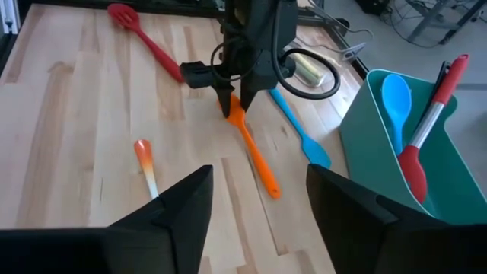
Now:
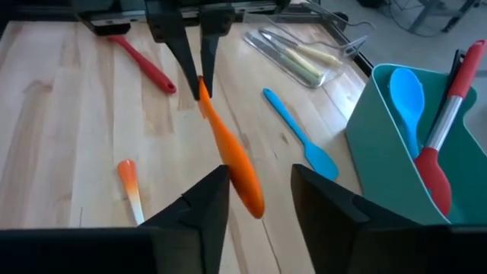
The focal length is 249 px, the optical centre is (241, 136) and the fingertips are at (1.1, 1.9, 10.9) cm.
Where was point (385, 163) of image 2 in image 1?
[372, 156]
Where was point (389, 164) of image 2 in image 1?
[376, 158]
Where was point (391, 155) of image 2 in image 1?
[378, 150]
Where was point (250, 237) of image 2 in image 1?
[249, 212]
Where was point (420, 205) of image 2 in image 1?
[400, 195]
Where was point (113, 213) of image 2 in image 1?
[130, 185]
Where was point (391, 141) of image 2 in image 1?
[379, 140]
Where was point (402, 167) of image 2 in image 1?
[386, 162]
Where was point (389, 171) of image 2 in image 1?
[375, 164]
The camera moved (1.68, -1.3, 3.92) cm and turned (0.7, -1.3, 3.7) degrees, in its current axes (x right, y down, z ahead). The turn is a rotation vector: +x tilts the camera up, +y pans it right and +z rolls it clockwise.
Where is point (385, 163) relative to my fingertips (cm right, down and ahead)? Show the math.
Same point in image 1: (372, 156)
Lens distortion: small
Corrected for the turn = (372, 156) rotated by (-0.7, 1.3, -3.7) degrees = (381, 151)
Disparity in y = 151 − 163 = -12 px
Pixels from centre = 151 − 136 = 15 px
Depth = (focal length × move down − pixels from centre × move ahead) / disparity = (249 × (-1.3) − 15 × 3.92) / (-12) = (-323.7 − 58.8) / (-12) = -382.5 / (-12) = 31.9 cm
Right of the camera ≈ 18.7 cm
Down from the camera ≈ 3.5 cm
Offset = (right, down, depth) − fingertips = (18.7, 3.5, 31.9) − (1.1, 1.9, 10.9) = (17.6, 1.6, 21.0) cm
If I closed now, would that point be between the fingertips? no
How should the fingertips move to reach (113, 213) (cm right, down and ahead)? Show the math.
Same point in image 1: (130, 185)
Lens distortion: small
Corrected for the turn = (130, 185) rotated by (-0.7, 1.3, -3.7) degrees = (140, 195)
Disparity in x = 140 − 113 = 27 px
Pixels from centre = 140 − 241 = -101 px
Depth = (focal length × move right − pixels from centre × move ahead) / disparity = (249 × 1.68 − (-101) × 3.92) / 27 = (418.32 − (-395.92)) / 27 = 814.24 / 27 = 30.2 cm
Right of the camera ≈ -15.7 cm
Down from the camera ≈ 9.4 cm
Offset = (right, down, depth) − fingertips = (-15.7, 9.4, 30.2) − (1.1, 1.9, 10.9) = (-16.8, 7.5, 19.3) cm
If I closed now, would that point be between the fingertips? no
